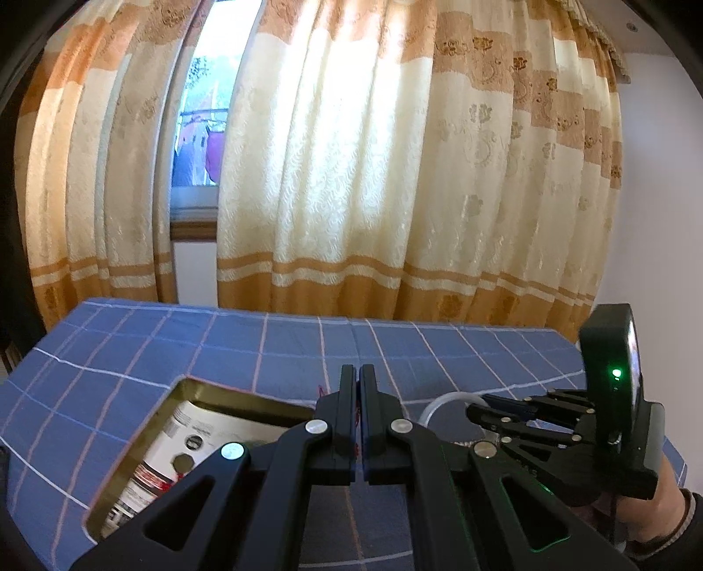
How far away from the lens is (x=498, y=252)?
932 mm

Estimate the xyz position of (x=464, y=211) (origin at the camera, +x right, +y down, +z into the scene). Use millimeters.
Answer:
(355, -294, 785)

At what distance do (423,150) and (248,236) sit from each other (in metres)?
0.569

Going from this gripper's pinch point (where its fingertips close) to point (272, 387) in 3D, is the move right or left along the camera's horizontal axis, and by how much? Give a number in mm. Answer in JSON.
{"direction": "left", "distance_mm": 98}

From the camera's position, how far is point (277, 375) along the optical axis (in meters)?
0.325

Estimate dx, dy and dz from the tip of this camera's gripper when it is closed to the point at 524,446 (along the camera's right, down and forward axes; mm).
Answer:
(112, 59, 2)

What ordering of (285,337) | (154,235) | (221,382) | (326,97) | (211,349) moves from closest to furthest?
(221,382), (211,349), (285,337), (326,97), (154,235)

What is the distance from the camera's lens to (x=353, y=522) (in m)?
0.168

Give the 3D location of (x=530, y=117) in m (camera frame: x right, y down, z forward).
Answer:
(0.668, -0.703, 0.673)

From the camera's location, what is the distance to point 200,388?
0.773 ft

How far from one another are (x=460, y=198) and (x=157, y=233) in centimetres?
93.5

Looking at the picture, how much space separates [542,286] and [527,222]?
0.322 meters

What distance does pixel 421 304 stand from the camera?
0.879 metres

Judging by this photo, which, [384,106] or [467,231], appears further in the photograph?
[467,231]

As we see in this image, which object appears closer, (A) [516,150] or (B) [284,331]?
(B) [284,331]

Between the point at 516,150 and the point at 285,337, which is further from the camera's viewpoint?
the point at 516,150

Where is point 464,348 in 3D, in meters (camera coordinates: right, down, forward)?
(0.197, 0.082, 0.454)

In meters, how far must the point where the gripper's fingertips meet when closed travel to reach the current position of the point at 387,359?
0.276

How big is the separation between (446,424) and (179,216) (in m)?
0.922

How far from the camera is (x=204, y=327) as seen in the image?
381 mm

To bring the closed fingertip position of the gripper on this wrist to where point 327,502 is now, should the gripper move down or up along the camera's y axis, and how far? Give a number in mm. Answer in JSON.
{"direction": "down", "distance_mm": 134}

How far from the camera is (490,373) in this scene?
39.3 cm

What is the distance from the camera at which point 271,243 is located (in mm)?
751

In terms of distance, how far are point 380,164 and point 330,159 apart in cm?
15.6

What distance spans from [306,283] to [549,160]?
1.062 meters

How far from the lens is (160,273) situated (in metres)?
0.668

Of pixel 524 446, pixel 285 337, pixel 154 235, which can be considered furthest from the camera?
pixel 154 235
